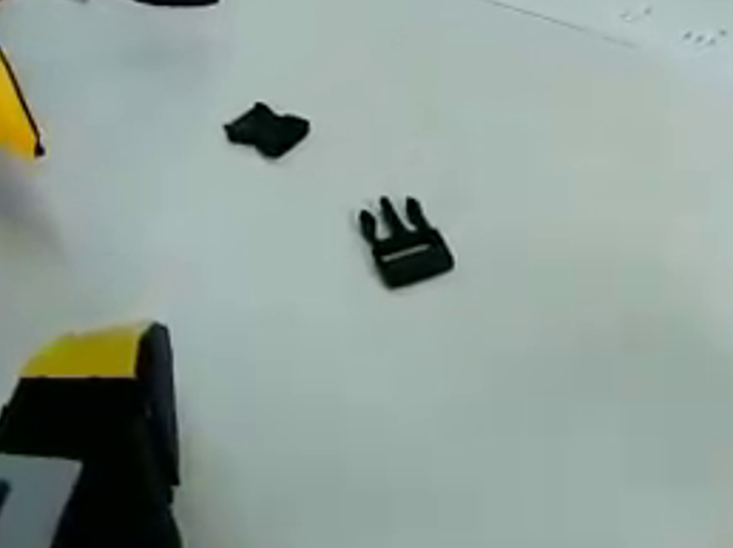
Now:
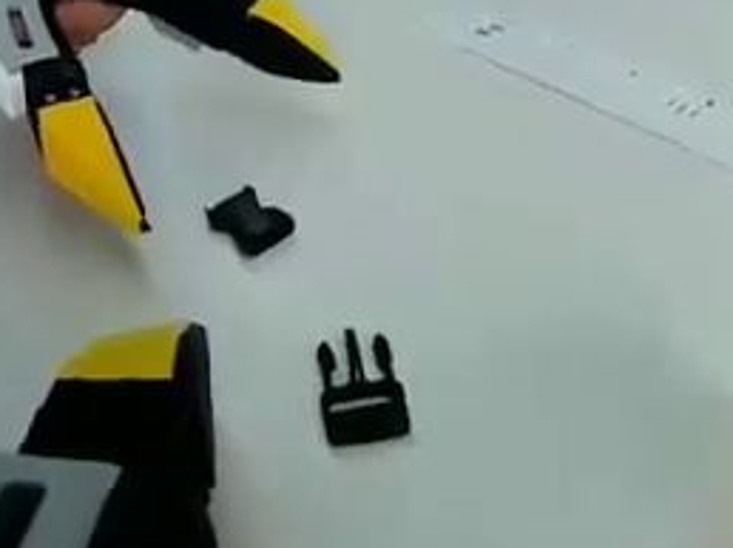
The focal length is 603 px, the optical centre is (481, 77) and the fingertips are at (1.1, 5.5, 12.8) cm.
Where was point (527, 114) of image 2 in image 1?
[490, 30]
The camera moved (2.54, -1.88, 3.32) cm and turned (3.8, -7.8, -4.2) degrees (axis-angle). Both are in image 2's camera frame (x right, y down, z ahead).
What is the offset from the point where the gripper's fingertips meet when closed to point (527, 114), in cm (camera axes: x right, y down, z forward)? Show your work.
Same point in image 1: (490, 30)
Lens distortion: small
With the camera's turn undone = (490, 30) rotated by (-3.8, 7.8, 4.2) degrees = (575, 74)
Disparity in x = 575 - 527 = 48 px
Pixels from centre = 575 - 481 = 94 px
Depth = (focal length * move right - pixels from centre * move ahead) / disparity = (603 * 2.54 - 94 * 3.32) / 48 = (1531.62 - 312.08) / 48 = 1219.54 / 48 = 25.4 cm
Right of the camera = (x - centre x) * depth / focal length = (527 - 481) * 25.4 / 603 = 1.9 cm
Down from the camera = (y - centre y) * depth / focal length = (114 - 77) * 25.4 / 603 = 1.6 cm
Offset = (right, down, depth) - fingertips = (1.9, 1.6, 25.4) - (1.1, 5.5, 12.8) = (0.8, -3.9, 12.6) cm
Between the fingers? no
